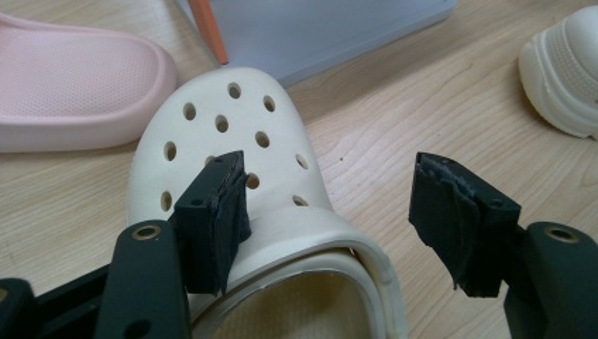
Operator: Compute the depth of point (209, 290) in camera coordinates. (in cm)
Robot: Approx. 7.0 cm
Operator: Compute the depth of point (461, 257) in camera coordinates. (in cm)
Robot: Approx. 7.7 cm
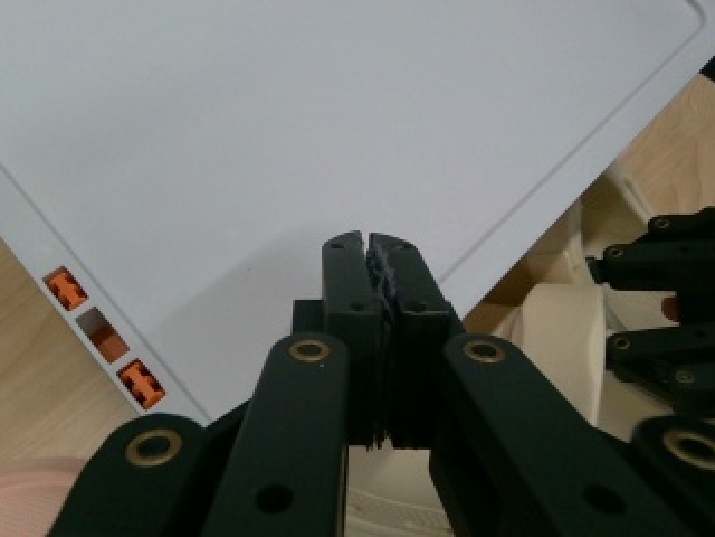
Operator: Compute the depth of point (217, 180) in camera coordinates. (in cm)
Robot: Approx. 13.7 cm
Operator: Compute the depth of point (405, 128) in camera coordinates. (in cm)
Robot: Approx. 15.7 cm
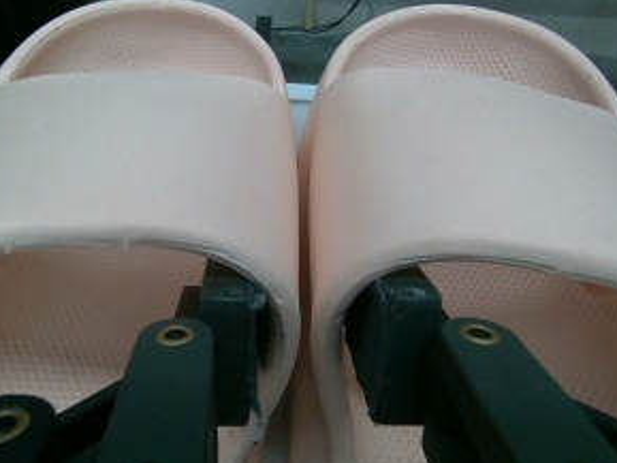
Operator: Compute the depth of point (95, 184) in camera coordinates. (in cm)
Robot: Approx. 8.2 cm
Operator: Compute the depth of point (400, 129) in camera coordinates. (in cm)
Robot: Approx. 10.4 cm
